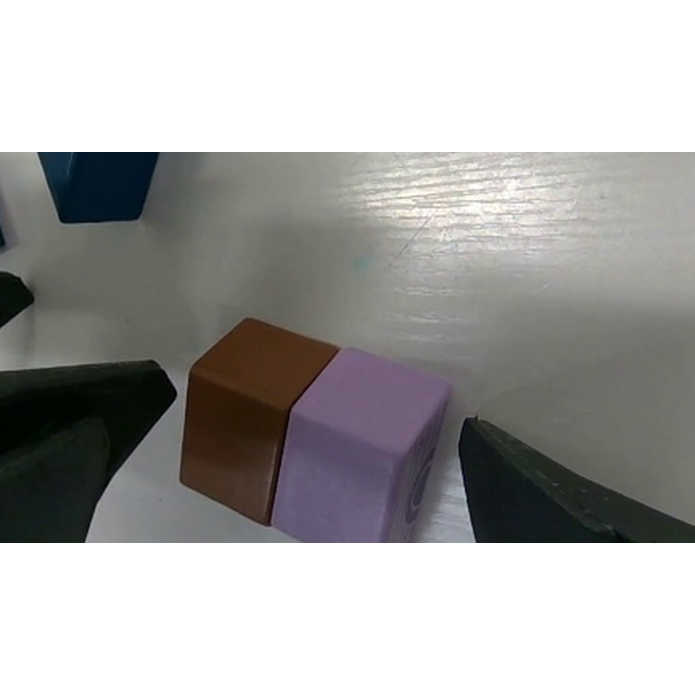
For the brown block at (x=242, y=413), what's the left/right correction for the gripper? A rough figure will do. Left: 1cm.
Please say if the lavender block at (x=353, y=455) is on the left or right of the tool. Right.
